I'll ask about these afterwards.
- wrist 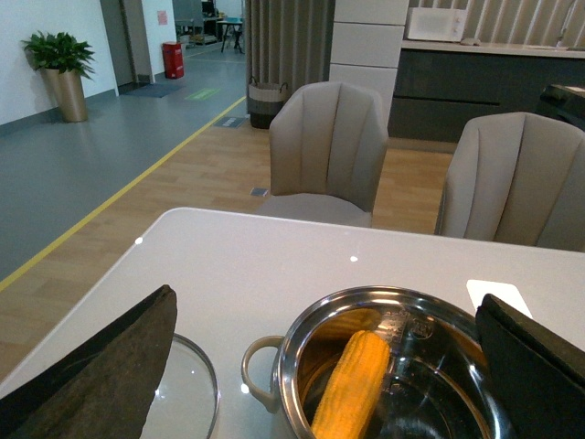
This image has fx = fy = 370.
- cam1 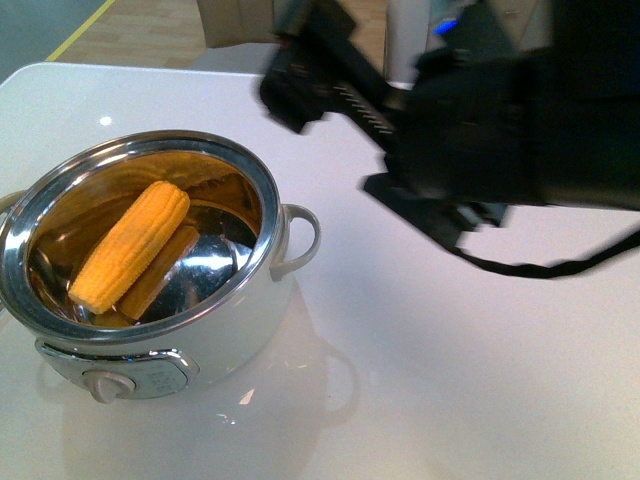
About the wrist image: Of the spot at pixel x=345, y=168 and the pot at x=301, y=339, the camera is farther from the spot at pixel x=345, y=168.
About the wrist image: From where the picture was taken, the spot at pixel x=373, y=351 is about 40cm away.
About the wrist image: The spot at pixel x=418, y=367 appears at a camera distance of 42cm.
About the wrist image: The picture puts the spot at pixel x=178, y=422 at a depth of 42cm.
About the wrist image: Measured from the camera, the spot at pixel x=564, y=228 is 104cm away.
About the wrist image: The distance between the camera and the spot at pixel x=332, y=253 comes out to 73cm.
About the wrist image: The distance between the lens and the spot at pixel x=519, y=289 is 66cm.
